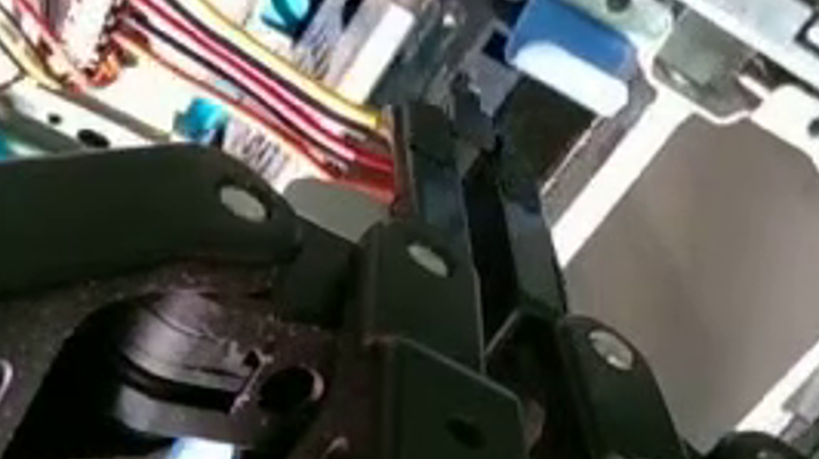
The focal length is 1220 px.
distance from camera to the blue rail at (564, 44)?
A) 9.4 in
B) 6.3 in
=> B) 6.3 in
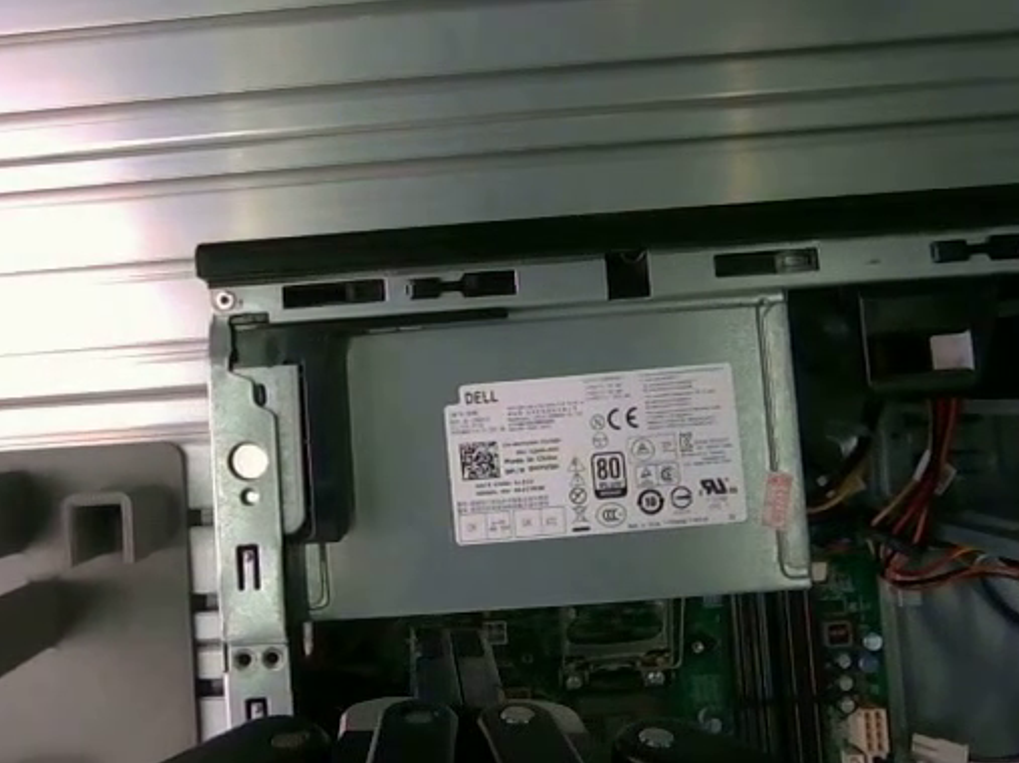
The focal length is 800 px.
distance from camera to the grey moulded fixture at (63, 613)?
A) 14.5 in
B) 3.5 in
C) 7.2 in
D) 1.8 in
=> A) 14.5 in
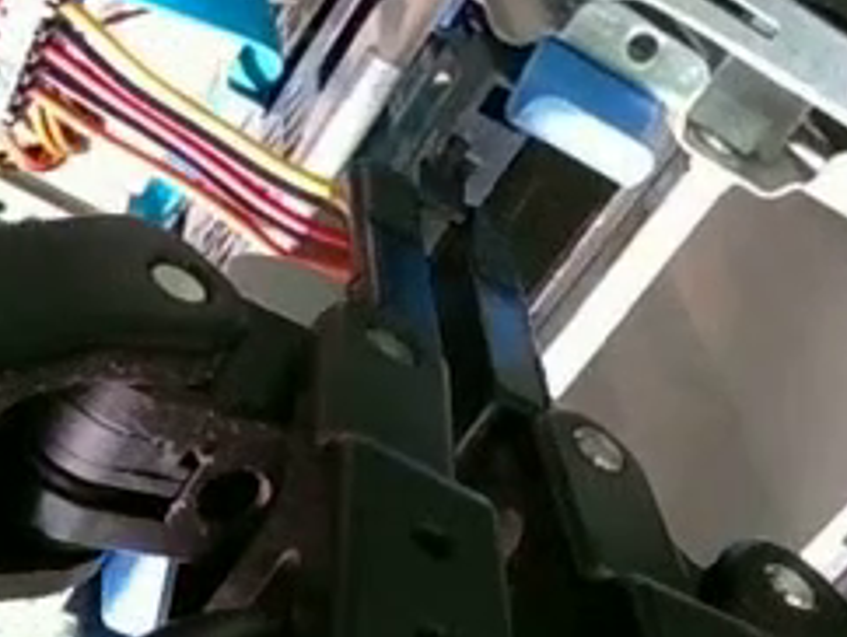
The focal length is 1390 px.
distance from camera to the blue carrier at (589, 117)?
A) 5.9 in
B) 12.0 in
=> A) 5.9 in
